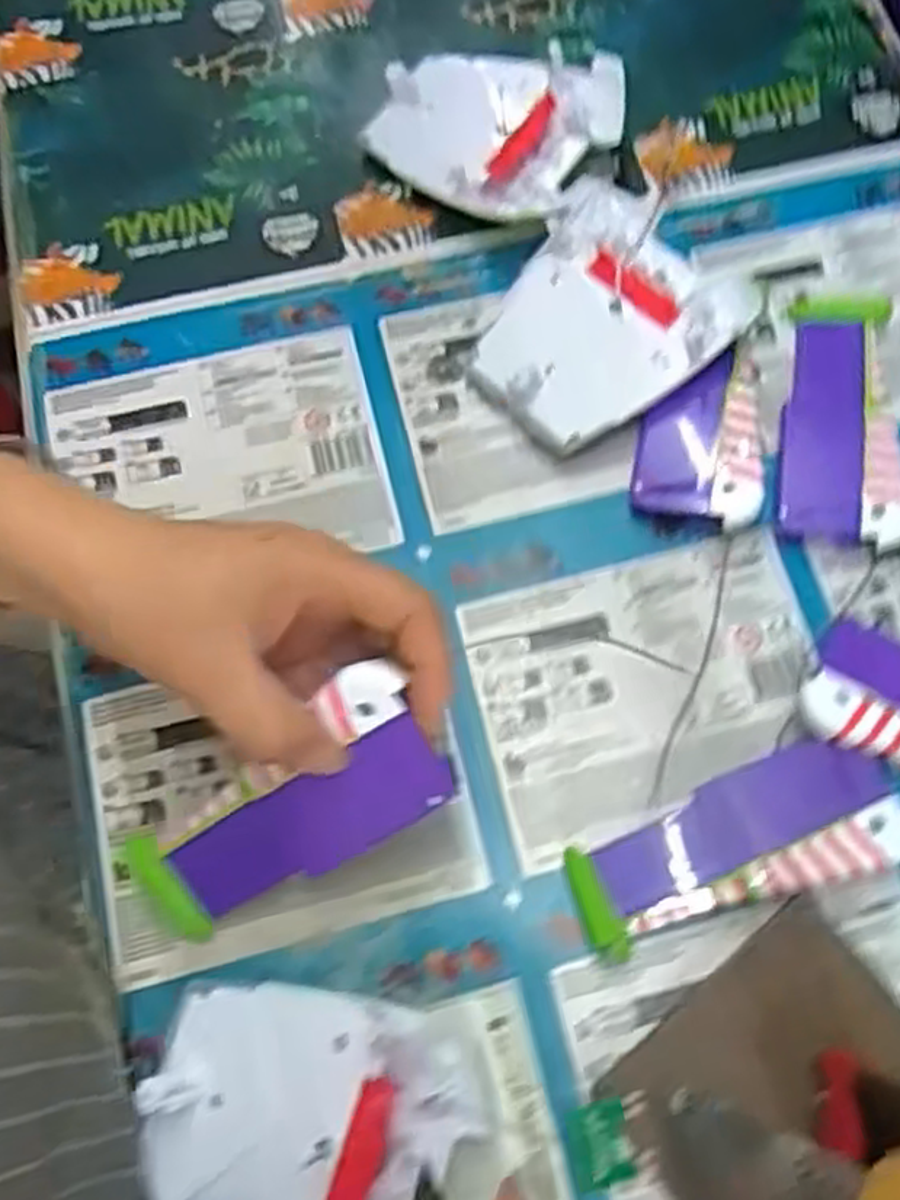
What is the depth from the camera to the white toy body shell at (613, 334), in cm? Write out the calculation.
Edges: (659, 207), (490, 404)
Actual size across the line of sight ~ 11.3 cm
Size in the image = sqrt((659 - 490)**2 + (404 - 207)**2) = 260 px
Focal length ~ 1010 px
Depth = focal length * actual size / size in the image = 1010 * 11.3 / 260 = 43.9 cm
